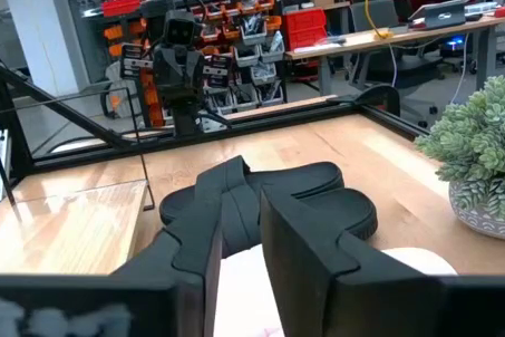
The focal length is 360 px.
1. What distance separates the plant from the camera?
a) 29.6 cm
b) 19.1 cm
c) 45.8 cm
a
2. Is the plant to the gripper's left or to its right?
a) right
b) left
a
